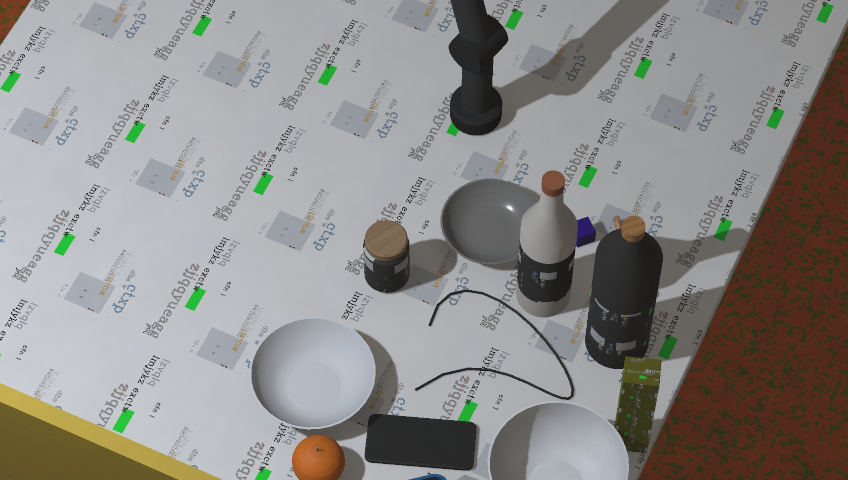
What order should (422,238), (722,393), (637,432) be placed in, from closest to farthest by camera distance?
(637,432)
(422,238)
(722,393)

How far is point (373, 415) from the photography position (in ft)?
10.72

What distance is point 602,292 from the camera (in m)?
3.16

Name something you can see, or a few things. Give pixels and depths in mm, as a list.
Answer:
- bottle (623, 294): 3134 mm

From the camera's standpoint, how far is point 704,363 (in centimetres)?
404.0

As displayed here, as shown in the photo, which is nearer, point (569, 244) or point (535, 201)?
point (569, 244)

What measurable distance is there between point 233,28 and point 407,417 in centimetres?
70.2

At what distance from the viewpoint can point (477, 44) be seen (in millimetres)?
3335

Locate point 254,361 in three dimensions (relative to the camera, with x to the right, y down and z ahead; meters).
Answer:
(-0.230, 0.165, 3.270)

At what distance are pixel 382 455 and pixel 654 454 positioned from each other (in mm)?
841

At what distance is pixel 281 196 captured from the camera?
11.332 ft

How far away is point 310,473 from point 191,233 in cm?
44.1

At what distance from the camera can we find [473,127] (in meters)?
3.48

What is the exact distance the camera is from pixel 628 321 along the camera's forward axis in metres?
3.19

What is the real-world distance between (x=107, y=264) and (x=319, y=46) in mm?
474

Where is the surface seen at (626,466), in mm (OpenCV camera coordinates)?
(266, 297, 3160)

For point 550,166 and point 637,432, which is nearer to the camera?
point 637,432

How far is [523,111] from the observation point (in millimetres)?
3529
